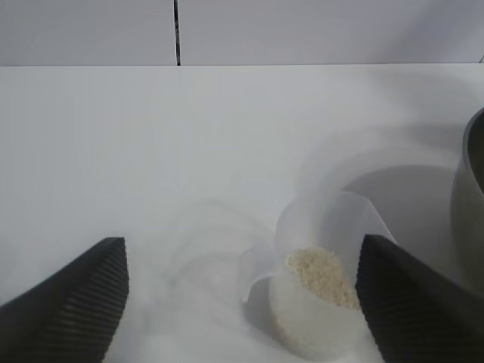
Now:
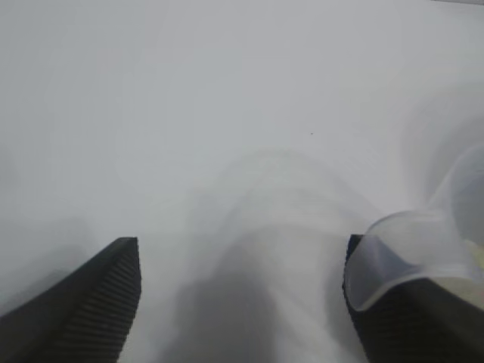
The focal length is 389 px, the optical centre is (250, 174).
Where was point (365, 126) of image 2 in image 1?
[273, 174]
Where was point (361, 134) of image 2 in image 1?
[270, 181]
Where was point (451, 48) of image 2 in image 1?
[337, 104]
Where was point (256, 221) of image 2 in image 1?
[197, 255]
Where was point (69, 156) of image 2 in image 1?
[57, 225]
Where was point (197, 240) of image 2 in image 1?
[156, 274]
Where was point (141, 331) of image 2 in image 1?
[122, 340]
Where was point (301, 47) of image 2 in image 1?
[225, 116]
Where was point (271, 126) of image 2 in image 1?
[204, 183]
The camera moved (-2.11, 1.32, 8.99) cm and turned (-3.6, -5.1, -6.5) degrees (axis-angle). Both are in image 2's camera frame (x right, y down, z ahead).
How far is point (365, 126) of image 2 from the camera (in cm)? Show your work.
Same point in image 1: (273, 174)
Lens distortion: small
With the camera's turn undone = (273, 174) rotated by (3.6, 5.1, 6.5) degrees = (309, 154)
Disparity in x = 309 - 365 = -56 px
Pixels from centre = 309 - 250 = 59 px
Depth = (focal length · move right - pixels from centre · move ahead) / disparity = (389 · (-2.11) - 59 · 8.99) / (-56) = (-820.79 - 530.41) / (-56) = -1351.2 / (-56) = 24.1 cm
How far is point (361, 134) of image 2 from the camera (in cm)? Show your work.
Same point in image 1: (270, 181)
Lens distortion: small
With the camera's turn undone = (270, 181) rotated by (3.6, 5.1, 6.5) degrees = (305, 161)
Disparity in x = 305 - 361 = -56 px
Pixels from centre = 305 - 250 = 55 px
Depth = (focal length · move right - pixels from centre · move ahead) / disparity = (389 · (-2.11) - 55 · 8.99) / (-56) = (-820.79 - 494.45) / (-56) = -1315.24 / (-56) = 23.5 cm
